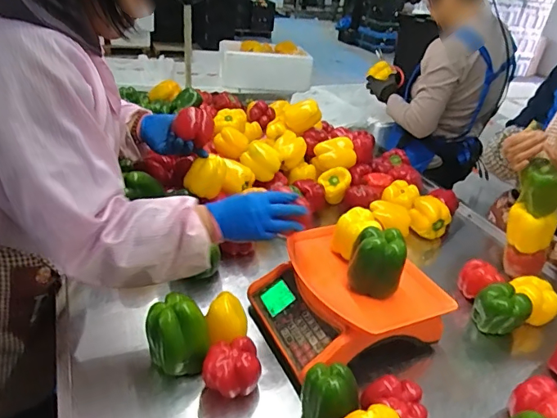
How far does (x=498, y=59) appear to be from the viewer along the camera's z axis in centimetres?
156.6

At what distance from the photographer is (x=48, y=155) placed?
2.102 feet

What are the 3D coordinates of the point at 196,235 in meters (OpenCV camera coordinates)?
(-0.130, 0.042, 0.733)

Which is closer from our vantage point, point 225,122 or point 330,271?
point 330,271

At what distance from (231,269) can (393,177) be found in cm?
58.4

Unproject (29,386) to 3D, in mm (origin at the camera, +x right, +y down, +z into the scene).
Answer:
(-529, 377, 971)

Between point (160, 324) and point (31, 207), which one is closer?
point (31, 207)

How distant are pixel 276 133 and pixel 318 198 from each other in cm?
25.9

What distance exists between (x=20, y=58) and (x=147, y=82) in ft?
6.385

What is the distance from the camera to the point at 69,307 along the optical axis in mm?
952

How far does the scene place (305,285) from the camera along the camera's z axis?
0.849 meters

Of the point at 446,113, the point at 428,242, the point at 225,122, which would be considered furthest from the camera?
the point at 446,113

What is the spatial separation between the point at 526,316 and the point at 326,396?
48.5 centimetres

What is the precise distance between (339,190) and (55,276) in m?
0.740

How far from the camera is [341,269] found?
85.7 cm

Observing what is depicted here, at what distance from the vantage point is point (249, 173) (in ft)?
3.808

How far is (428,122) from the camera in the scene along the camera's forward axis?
62.49 inches

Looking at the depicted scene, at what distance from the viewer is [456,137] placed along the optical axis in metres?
1.622

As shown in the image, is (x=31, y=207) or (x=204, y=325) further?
(x=204, y=325)

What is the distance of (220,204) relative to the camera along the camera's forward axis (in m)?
0.787

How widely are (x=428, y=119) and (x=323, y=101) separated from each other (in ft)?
2.167

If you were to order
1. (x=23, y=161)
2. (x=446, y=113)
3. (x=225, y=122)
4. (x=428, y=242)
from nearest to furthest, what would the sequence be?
(x=23, y=161), (x=428, y=242), (x=225, y=122), (x=446, y=113)

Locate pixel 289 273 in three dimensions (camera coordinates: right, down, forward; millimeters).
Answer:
(21, 125, 894)
